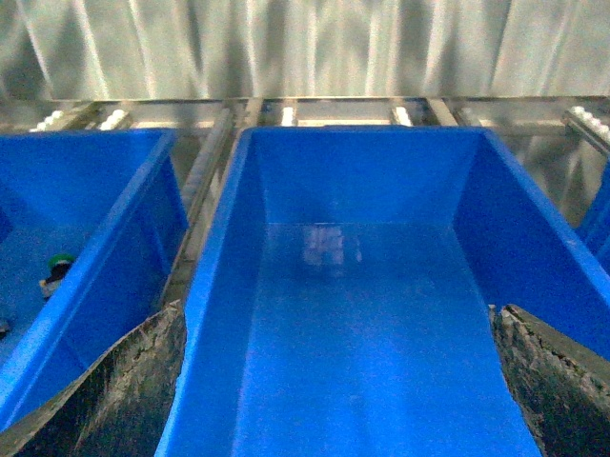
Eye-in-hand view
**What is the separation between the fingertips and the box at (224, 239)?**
It measures 305 millimetres.

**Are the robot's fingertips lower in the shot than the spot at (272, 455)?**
No.

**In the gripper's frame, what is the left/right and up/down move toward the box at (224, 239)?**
Shift 92 millimetres to the left and 132 millimetres down.

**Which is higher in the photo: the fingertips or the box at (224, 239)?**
The box at (224, 239) is higher in the photo.

